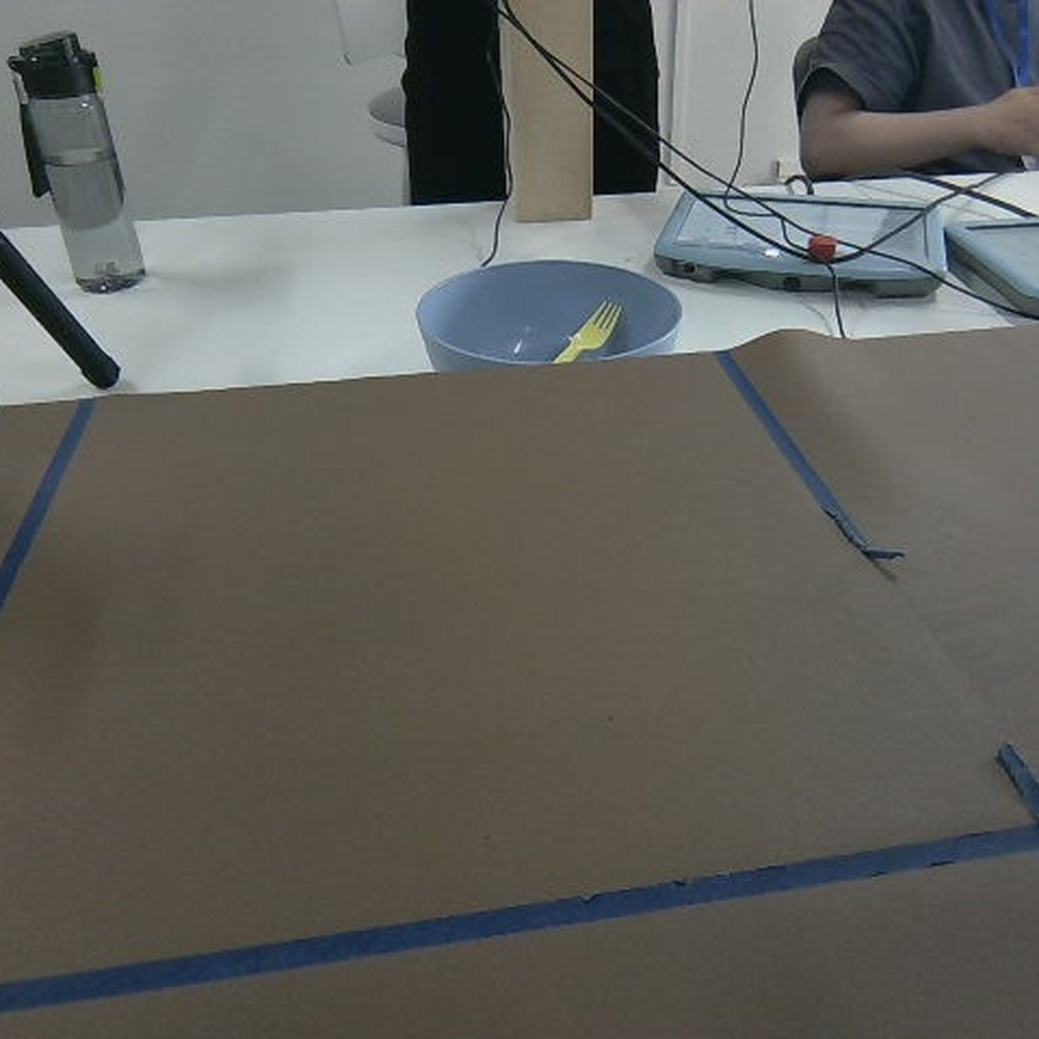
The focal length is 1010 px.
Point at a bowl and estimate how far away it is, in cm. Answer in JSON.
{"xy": [503, 314], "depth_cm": 80.2}
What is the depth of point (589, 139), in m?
1.135
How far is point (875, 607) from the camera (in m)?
0.454
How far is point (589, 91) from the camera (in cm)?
110.1
